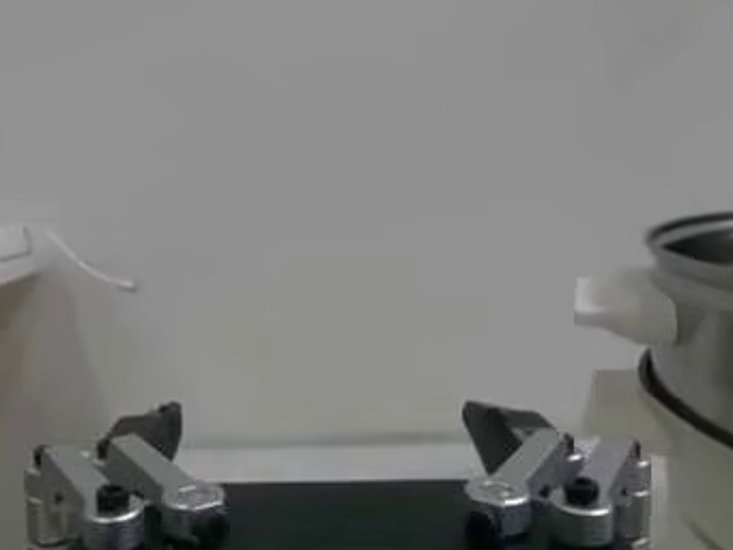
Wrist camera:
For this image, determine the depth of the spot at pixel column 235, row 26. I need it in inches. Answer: I'd say 25.3 inches.
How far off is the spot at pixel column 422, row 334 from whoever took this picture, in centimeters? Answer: Its depth is about 68.4 centimeters.
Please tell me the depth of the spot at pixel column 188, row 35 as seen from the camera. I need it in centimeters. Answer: Close to 64.4 centimeters.
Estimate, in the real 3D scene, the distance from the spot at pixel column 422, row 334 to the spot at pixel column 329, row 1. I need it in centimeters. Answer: Straight line: 31.9 centimeters.
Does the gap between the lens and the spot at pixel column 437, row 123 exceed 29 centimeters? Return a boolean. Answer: True
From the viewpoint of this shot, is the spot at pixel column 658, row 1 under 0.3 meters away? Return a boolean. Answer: False
